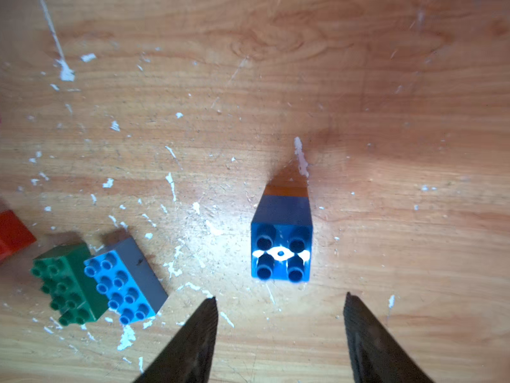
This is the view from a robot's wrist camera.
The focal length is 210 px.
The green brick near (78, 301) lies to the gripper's left.
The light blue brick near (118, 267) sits 170 mm from the camera.
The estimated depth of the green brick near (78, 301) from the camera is 181 mm.
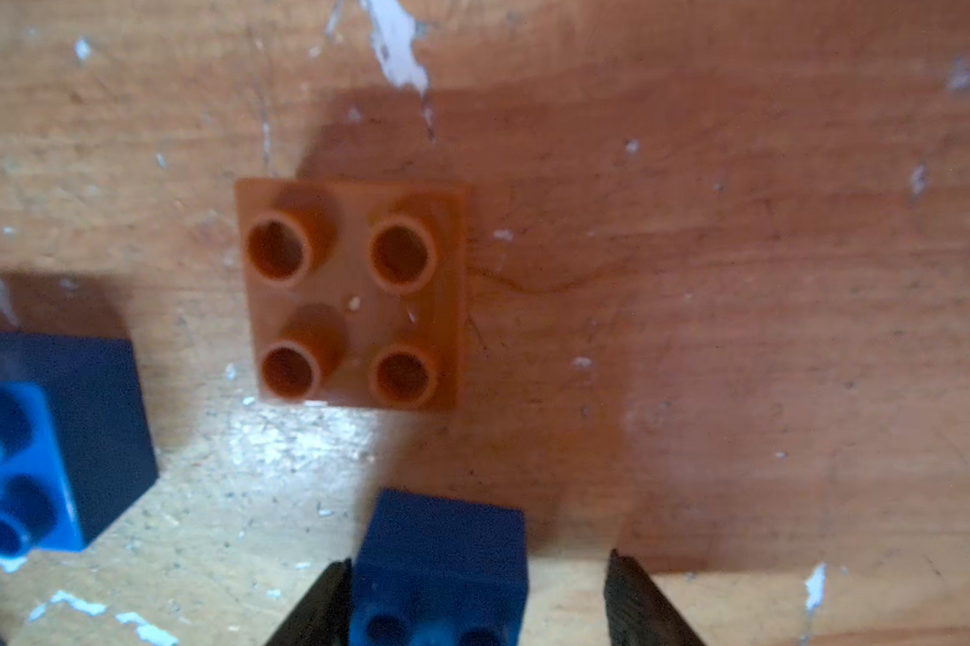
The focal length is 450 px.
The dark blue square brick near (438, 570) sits 79 mm from the camera.
